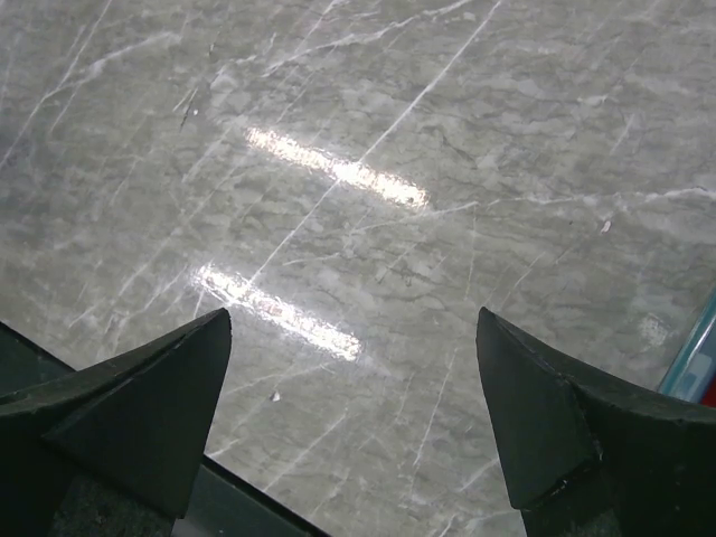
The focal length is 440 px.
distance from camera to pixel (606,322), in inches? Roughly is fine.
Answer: Roughly 11 inches
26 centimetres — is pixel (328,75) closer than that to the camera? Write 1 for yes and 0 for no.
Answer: 0
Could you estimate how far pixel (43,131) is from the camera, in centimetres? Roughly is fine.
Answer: Roughly 42 centimetres
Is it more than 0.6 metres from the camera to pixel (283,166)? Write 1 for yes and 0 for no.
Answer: 0
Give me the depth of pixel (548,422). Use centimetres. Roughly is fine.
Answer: Roughly 9 centimetres
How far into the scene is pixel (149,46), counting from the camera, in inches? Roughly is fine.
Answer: Roughly 15 inches
